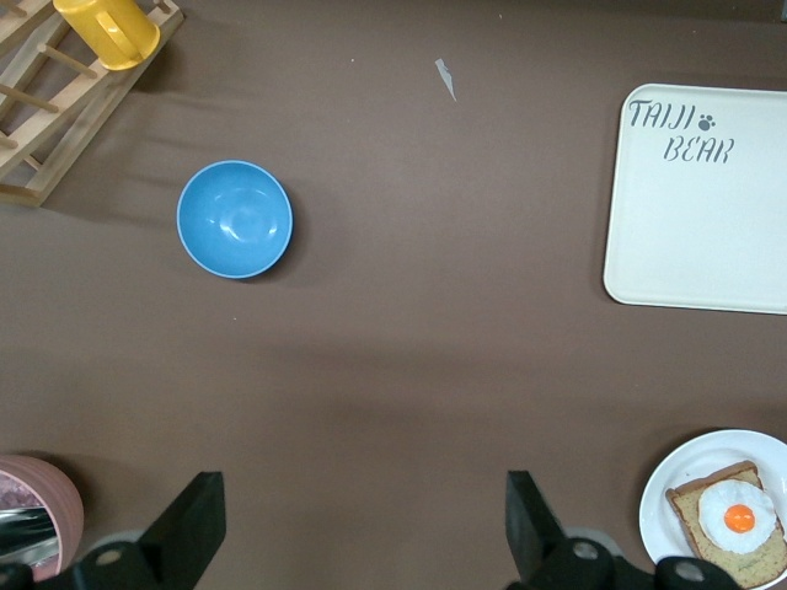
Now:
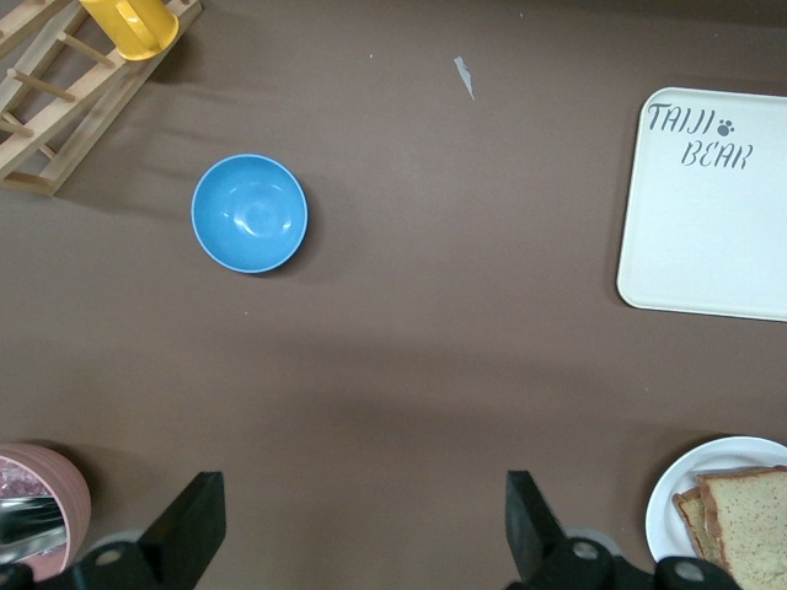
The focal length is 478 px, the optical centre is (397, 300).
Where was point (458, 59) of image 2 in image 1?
[439, 62]
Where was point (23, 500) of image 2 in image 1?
[16, 512]
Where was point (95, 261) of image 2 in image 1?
[83, 270]
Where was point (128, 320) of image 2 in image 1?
[117, 328]
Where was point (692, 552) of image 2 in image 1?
[688, 548]
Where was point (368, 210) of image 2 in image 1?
[353, 213]
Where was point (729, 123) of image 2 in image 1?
[710, 118]
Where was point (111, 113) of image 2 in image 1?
[95, 123]
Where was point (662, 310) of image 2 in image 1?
[649, 305]
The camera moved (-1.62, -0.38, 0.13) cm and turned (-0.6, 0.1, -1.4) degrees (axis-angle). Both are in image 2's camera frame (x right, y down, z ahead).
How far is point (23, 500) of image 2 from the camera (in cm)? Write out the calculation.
Same point in image 1: (16, 512)
Lens distortion: small
Without the rotation = (16, 512) rotated by (0.6, -0.1, 1.4) degrees = (11, 497)
Parallax in x = 11 − 23 = -12 px
Pixels from centre = 11 − 397 = -386 px
Depth = (focal length × move right − pixels from centre × move ahead) ÷ parallax = (478 × (-1.62) − (-386) × 0.13) ÷ (-12) = (-774.36 − (-50.18)) ÷ (-12) = -724.18 ÷ (-12) = 60.3 cm
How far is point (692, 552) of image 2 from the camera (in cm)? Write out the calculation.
Same point in image 1: (688, 548)
Lens distortion: small
Without the rotation = (688, 548) rotated by (0.6, -0.1, 1.4) degrees = (679, 548)
Parallax in x = 679 − 692 = -13 px
Pixels from centre = 679 − 397 = 282 px
Depth = (focal length × move right − pixels from centre × move ahead) ÷ parallax = (478 × (-1.62) − 282 × 0.13) ÷ (-13) = (-774.36 − 36.66) ÷ (-13) = -811.02 ÷ (-13) = 62.4 cm
